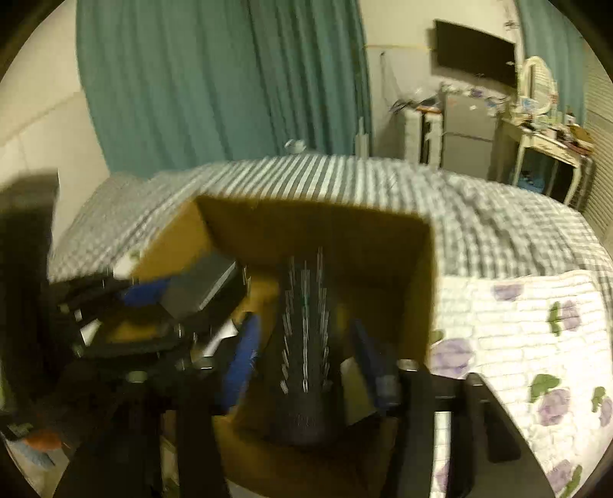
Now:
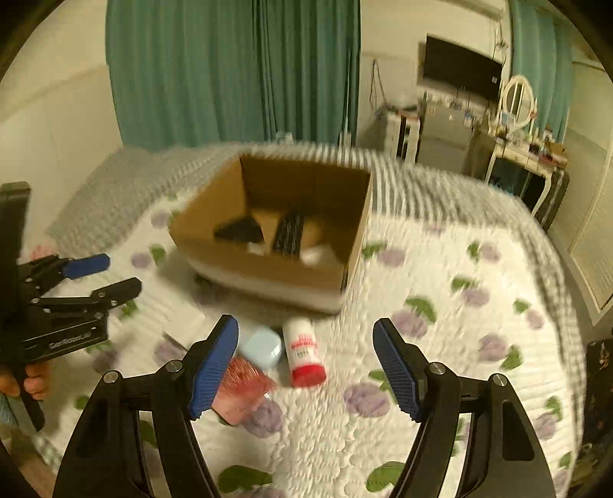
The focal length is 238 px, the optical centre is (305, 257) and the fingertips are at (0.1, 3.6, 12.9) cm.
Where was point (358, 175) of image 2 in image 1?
[407, 224]
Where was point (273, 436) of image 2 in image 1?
out of view
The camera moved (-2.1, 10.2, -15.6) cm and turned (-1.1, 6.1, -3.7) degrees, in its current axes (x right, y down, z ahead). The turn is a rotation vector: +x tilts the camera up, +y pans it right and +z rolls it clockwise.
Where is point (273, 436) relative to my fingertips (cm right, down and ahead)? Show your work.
In image 1: out of view, so can't triangulate
Estimated depth ≈ 17.8 cm
Right of the camera ≈ -3.0 cm
Down from the camera ≈ 17.1 cm
From the fingertips = (right, down, depth) - fingertips = (-3.0, 17.1, 17.8) - (0.1, 3.6, 12.9) = (-3.1, 13.5, 4.9) cm
Between the fingers? no
